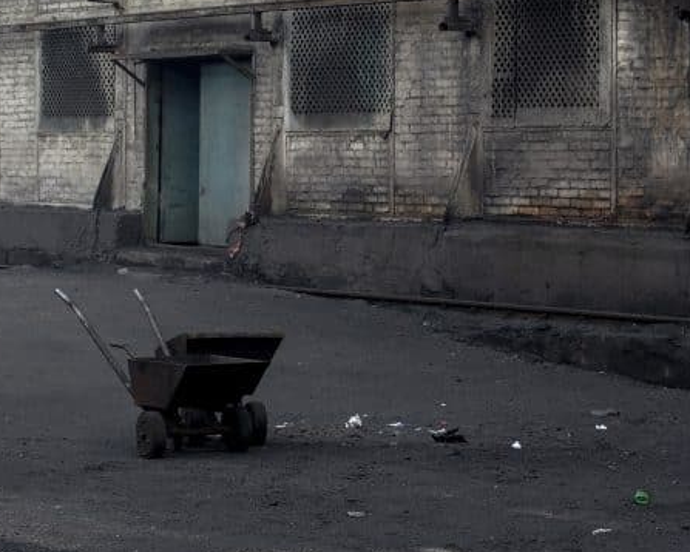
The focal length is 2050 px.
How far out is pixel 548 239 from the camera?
56.2 feet

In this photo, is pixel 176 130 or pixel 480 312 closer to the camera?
pixel 480 312

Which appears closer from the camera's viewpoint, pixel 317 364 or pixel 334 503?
pixel 334 503

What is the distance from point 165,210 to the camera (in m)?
22.4

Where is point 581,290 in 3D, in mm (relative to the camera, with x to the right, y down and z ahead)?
(1909, 117, 16789)

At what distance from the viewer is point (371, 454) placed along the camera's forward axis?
1172cm

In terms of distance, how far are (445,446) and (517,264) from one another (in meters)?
5.50

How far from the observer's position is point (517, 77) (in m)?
18.1

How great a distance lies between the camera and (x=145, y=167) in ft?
73.3

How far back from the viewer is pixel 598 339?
15.6 metres

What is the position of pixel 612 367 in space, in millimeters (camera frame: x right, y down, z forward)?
(1988, 684, 15492)

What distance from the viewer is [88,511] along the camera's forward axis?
9.58 metres

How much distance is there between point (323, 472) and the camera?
1096 cm

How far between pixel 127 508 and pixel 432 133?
9684 millimetres

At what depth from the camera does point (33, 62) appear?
23822mm

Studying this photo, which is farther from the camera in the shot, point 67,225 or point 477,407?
point 67,225

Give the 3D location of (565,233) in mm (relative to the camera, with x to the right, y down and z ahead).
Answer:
(1814, -351, 17055)

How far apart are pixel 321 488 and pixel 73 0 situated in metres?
13.6

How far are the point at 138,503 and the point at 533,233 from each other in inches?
317

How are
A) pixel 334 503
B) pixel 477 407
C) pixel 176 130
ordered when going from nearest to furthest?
pixel 334 503
pixel 477 407
pixel 176 130

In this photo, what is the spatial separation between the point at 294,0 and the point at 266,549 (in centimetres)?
1199

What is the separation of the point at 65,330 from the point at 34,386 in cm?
241

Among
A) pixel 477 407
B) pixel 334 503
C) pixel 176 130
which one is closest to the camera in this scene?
pixel 334 503
